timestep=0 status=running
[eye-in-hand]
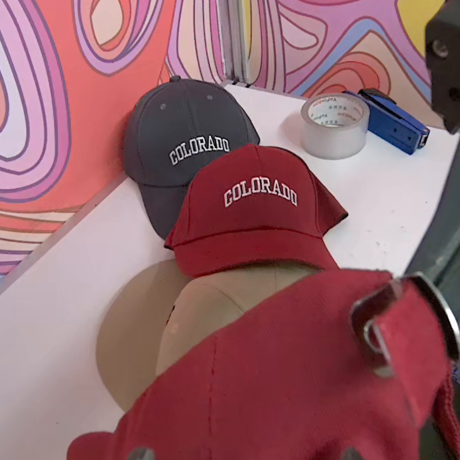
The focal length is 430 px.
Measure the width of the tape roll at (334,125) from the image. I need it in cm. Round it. Approximately 9 centimetres
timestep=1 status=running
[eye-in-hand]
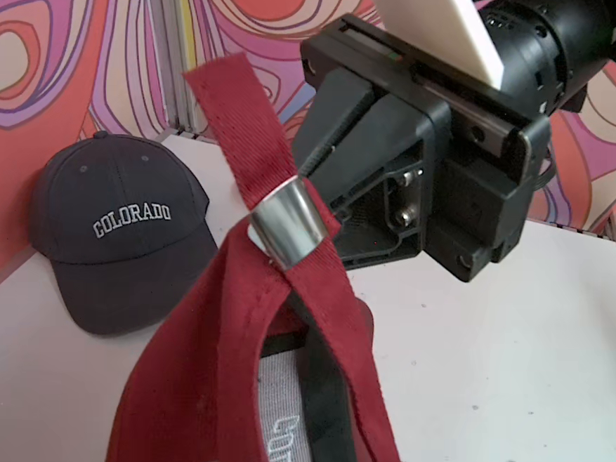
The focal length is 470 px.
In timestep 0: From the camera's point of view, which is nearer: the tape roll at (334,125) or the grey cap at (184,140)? The grey cap
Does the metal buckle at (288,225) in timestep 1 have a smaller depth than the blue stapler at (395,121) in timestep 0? Yes
